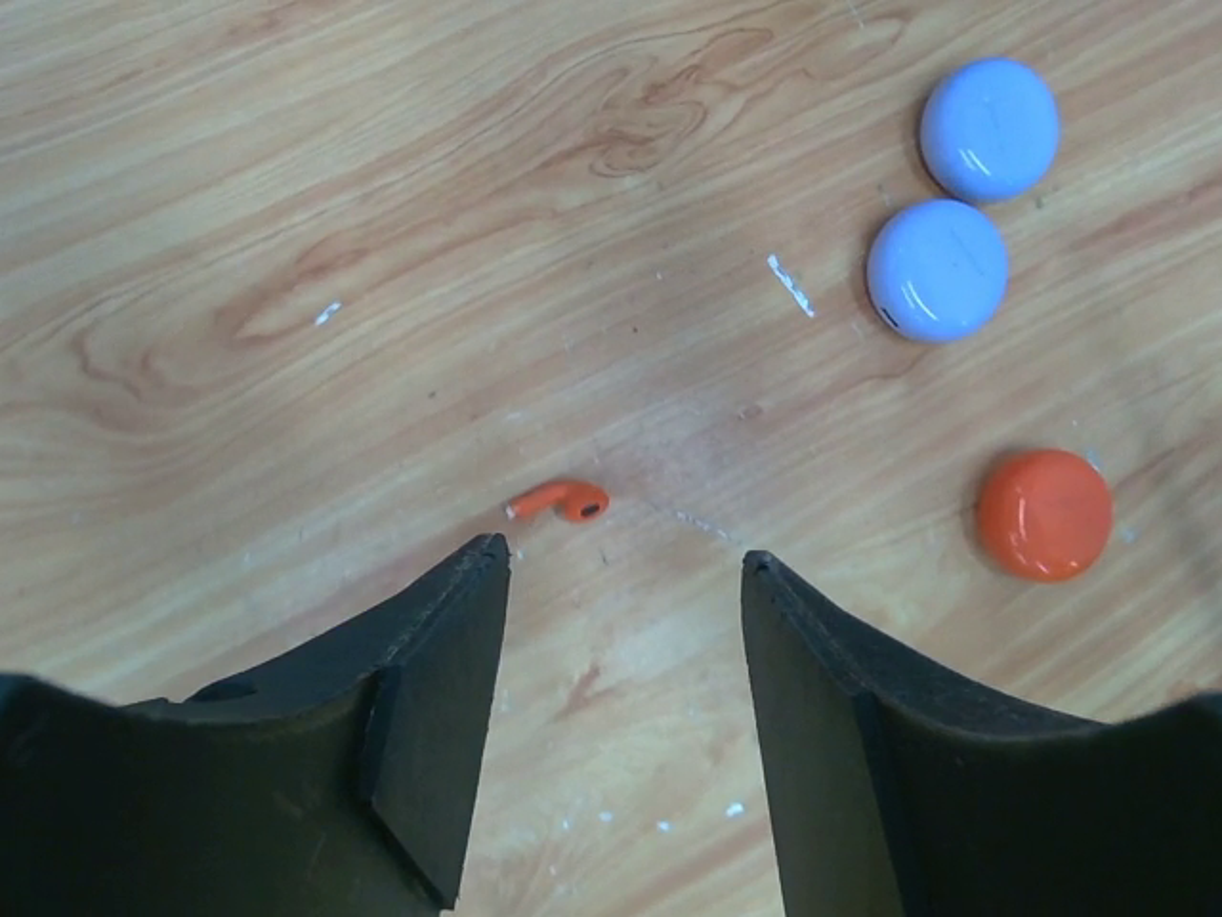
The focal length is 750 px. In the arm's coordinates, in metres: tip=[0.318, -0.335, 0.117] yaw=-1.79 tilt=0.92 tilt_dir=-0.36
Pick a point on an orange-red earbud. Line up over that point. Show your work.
Orange-red earbud: pixel (583, 501)
Going straight down, the gripper lands at: (565, 529)
Gap right in the picture ≈ 0.005 m
Gap up in the picture ≈ 0.009 m
Picture right, in the arm's axes = (cos(yaw), sin(yaw)) = (cos(-1.79), sin(-1.79)) = (-0.217, -0.976)
Picture up, in the arm's axes = (-sin(yaw), cos(yaw)) = (0.976, -0.217)
Move = gap right × picture right + gap up × picture up = 0.005 × (-0.217, -0.976) + 0.009 × (0.976, -0.217) = (0.008, -0.007) m
Target = tip + move = (0.318, -0.335) + (0.008, -0.007) = (0.326, -0.342) m
Distance to move = √(0.008² + (-0.007)²) = 0.011 m
Lined up already (within 0.02 m)? 0.011 < 0.02, so yes
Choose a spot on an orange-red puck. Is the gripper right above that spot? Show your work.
Orange-red puck: pixel (1045, 505)
Going straight down, the gripper lands at: (565, 529)
Gap right in the picture ≈ 0.168 m
Gap up in the picture ≈ 0.012 m
Picture right, in the arm's axes = (cos(yaw), sin(yaw)) = (cos(-1.79), sin(-1.79)) = (-0.217, -0.976)
Picture up, in the arm's axes = (-sin(yaw), cos(yaw)) = (0.976, -0.217)
Move = gap right × picture right + gap up × picture up = 0.168 × (-0.217, -0.976) + 0.012 × (0.976, -0.217) = (-0.025, -0.167) m
Target = tip + move = (0.318, -0.335) + (-0.025, -0.167) = (0.293, -0.502) m
Distance to move = √((-0.025)² + (-0.167)²) = 0.169 m
Lined up (within 0.02 m)? 0.169 ≥ 0.02, so no
